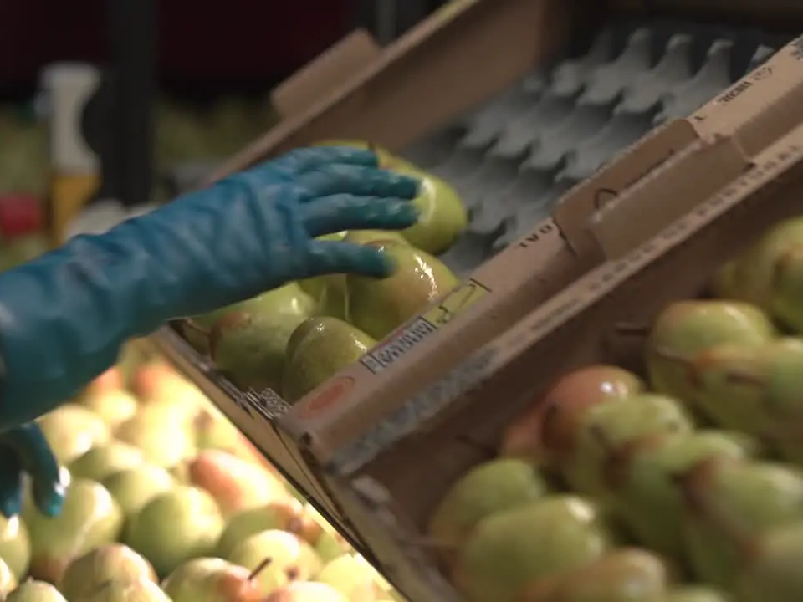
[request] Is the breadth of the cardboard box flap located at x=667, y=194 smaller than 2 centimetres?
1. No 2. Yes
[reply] 1. No
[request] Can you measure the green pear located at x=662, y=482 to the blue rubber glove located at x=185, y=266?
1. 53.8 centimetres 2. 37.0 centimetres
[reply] 2. 37.0 centimetres
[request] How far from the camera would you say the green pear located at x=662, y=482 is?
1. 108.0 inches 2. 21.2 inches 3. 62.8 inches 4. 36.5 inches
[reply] 4. 36.5 inches
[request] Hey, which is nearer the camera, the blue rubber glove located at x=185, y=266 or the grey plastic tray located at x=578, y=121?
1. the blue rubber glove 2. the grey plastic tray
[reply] 1. the blue rubber glove
